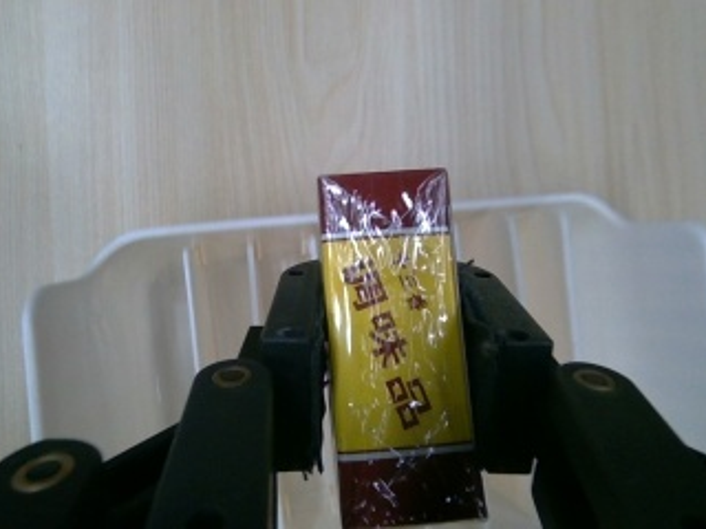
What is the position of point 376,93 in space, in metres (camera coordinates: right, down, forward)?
(0.012, -0.089, 0.251)

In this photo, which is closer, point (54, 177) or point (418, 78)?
point (54, 177)

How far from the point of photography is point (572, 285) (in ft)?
0.864

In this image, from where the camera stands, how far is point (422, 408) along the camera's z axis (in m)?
0.082

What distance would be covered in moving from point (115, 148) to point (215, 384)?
0.640 feet

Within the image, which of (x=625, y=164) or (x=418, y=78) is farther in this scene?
(x=625, y=164)

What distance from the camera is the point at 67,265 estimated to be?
0.712ft

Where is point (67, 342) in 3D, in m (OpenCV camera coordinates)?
(-0.090, 0.025, 0.148)

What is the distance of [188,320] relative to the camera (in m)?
0.228

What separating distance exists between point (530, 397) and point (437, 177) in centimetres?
4.2

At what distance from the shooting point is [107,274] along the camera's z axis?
0.722 feet

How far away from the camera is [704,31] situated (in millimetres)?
296

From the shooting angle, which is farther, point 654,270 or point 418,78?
point 418,78

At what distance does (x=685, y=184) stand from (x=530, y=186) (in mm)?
101

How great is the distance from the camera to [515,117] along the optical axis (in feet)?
0.878

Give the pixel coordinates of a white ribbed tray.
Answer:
[89, 287]

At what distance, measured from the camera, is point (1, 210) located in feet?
0.695

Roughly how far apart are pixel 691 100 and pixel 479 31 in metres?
0.139
